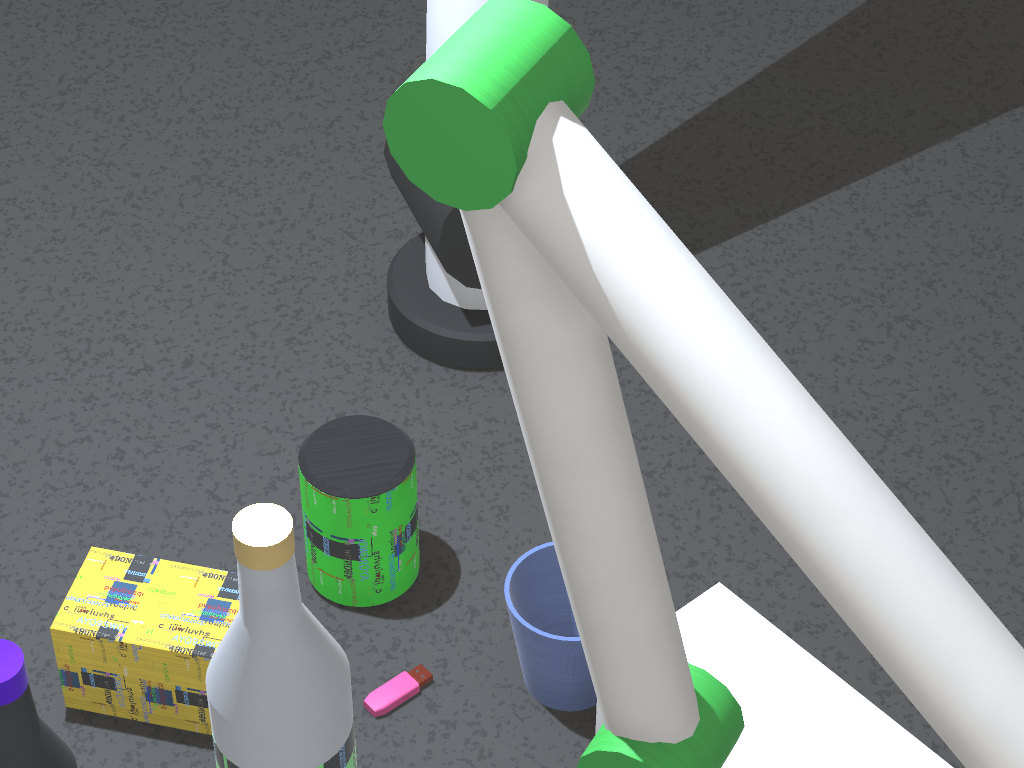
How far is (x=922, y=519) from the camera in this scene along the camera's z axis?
1533mm

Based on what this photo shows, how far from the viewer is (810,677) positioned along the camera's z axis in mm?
1337

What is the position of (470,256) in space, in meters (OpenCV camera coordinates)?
(-0.029, -0.089, 1.571)

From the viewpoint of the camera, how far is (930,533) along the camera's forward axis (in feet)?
4.998

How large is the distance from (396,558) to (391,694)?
0.091 meters

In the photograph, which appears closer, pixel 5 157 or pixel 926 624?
pixel 926 624

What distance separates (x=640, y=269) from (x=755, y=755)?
47.7 cm

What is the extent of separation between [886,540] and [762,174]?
959mm

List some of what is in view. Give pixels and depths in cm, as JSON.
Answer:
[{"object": "bottle", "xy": [277, 663], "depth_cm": 115.0}, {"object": "box", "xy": [142, 637], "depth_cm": 135.4}]

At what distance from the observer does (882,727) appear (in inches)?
51.55

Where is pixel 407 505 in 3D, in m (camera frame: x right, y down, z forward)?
(-0.066, 0.077, 1.429)

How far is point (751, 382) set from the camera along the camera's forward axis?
2.934ft

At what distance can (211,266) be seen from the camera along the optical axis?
1.726 m

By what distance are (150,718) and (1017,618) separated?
1.831 feet

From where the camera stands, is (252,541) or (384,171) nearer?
(252,541)

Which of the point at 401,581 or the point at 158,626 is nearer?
the point at 158,626

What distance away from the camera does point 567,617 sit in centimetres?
143.7

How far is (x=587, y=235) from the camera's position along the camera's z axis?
2.974ft
